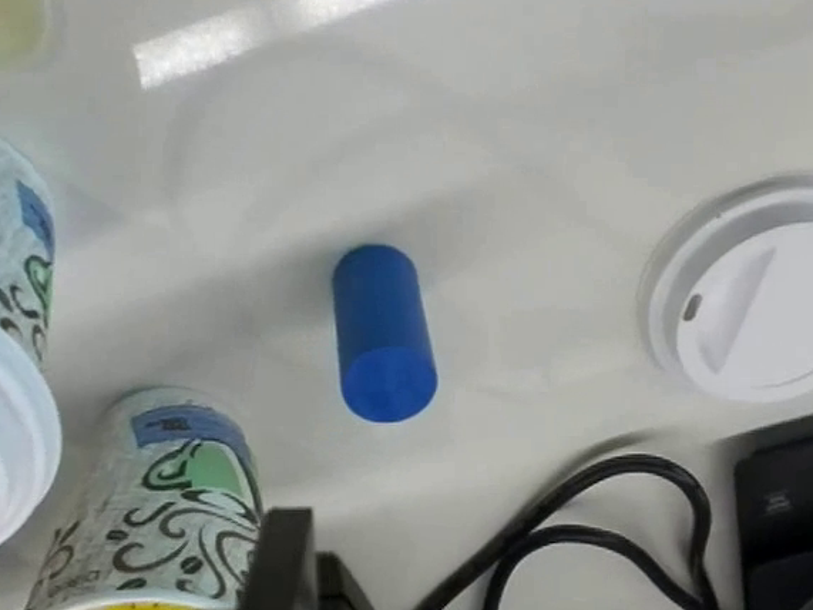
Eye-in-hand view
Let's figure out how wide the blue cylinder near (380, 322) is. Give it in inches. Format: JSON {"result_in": 1}
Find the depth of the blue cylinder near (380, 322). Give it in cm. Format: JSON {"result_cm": 32}
